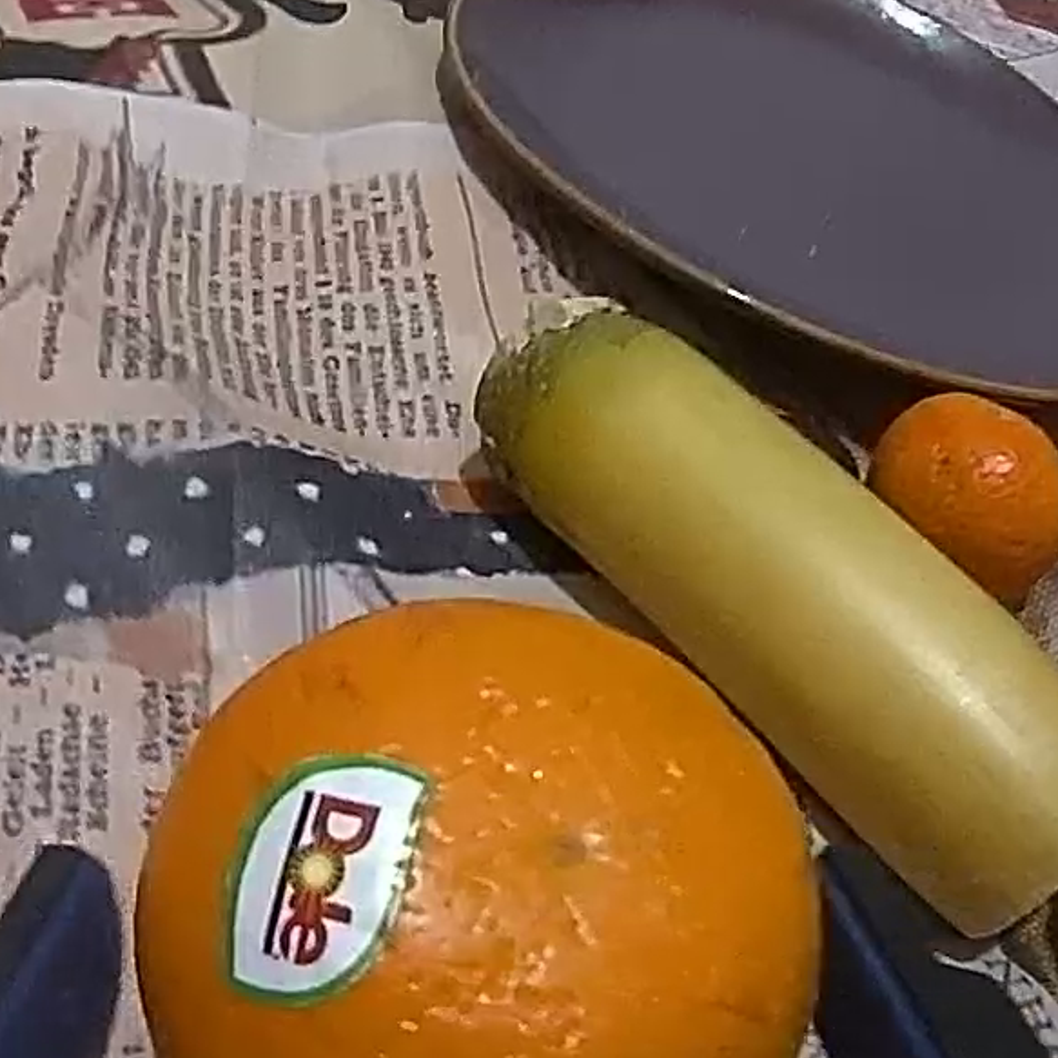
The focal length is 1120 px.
**Question:** Quick question, how long is the Dole sticker located at (329, 848)? (Unit: mm) Roughly is fine. Tell me briefly.
**Answer:** About 20 mm, I think.

**Question:** how far away is the orange located at (480, 897) from the camera in this shot
(Unit: mm) Roughly is fine. Tell me briefly.
**Answer:** About 82 mm from the camera.

**Question:** Looking at this photo, what's the depth of the Dole sticker located at (329, 848)? (Unit: mm) Roughly is fine. Tell me briefly.
**Answer:** Roughly 84 mm.

